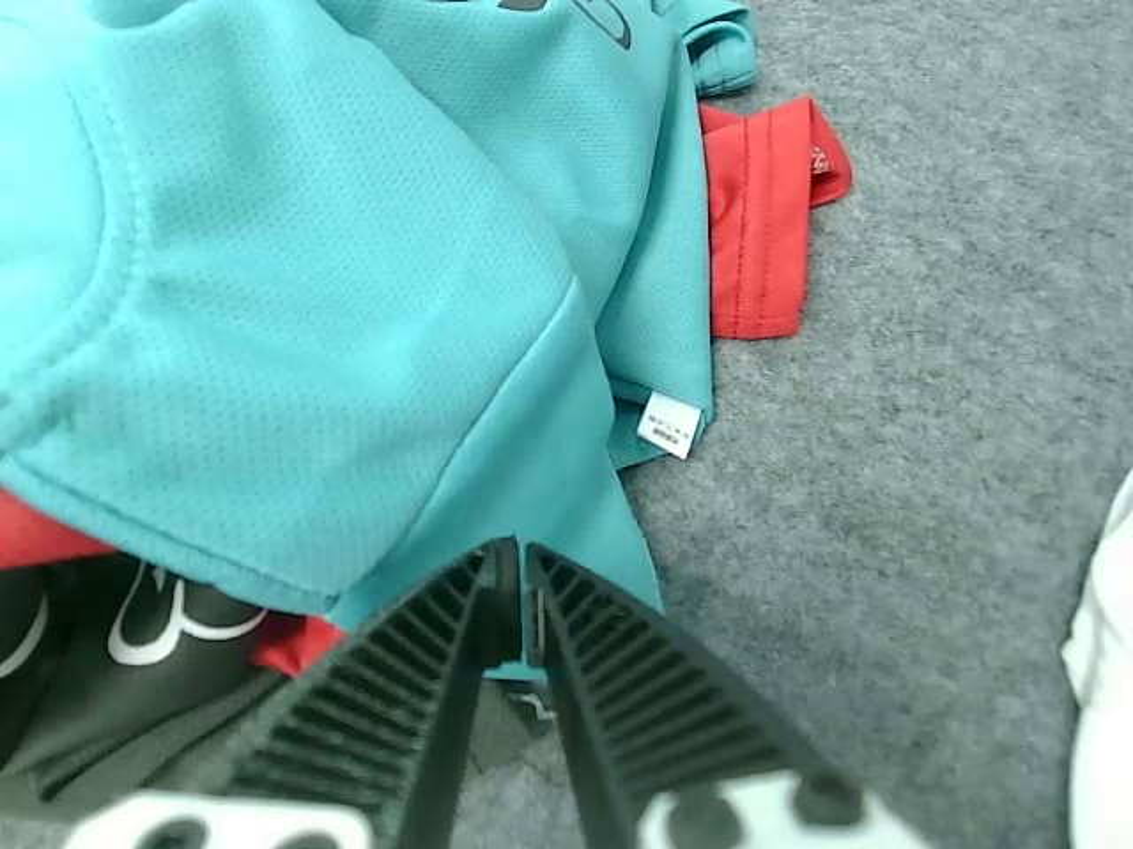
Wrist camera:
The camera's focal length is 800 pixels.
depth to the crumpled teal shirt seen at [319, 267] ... 12.0 centimeters
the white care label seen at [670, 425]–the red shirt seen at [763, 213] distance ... 6.4 centimeters
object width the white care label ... 1.3 centimeters
